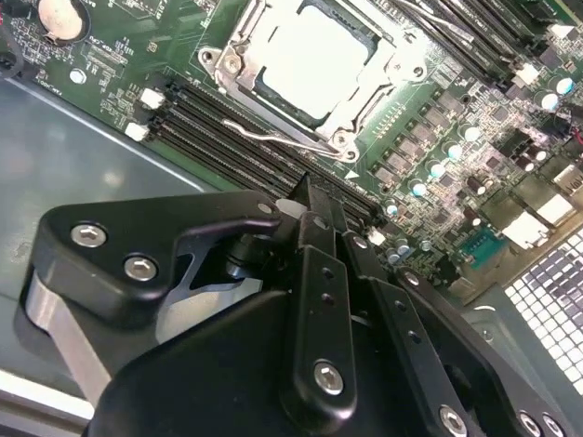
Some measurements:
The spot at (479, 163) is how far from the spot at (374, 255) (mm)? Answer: 135 millimeters
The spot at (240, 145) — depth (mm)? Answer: 213 millimeters
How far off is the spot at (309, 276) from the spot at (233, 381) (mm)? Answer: 33 millimeters
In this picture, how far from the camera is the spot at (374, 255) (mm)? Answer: 126 millimeters
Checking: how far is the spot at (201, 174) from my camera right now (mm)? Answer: 222 millimeters
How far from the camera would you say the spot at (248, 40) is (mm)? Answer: 181 millimeters
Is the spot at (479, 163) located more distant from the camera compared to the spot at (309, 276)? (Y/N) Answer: Y
